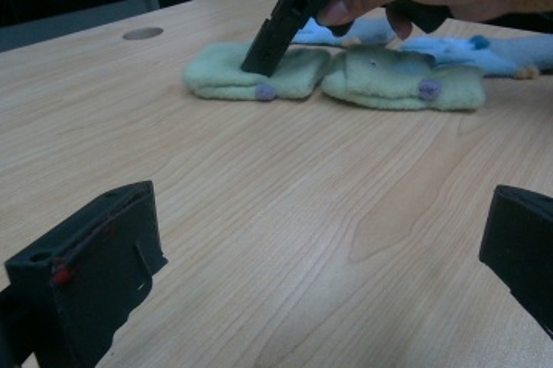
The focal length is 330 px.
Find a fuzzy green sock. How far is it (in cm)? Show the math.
Pixel: (383, 78)
Edges: (328, 70), (485, 94)
Span in the image = √((485 - 328)² + (94 - 70)²) = 159 px
Actual span ≈ 11.3 cm
Distance from the camera = focal length × actual span / span in the image = 330 × 11.3 / 159 = 23.5 cm
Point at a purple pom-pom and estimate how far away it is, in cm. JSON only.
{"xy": [430, 88], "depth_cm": 23.2}
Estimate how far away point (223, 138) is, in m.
0.227
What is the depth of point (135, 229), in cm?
7.9
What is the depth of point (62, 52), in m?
0.379
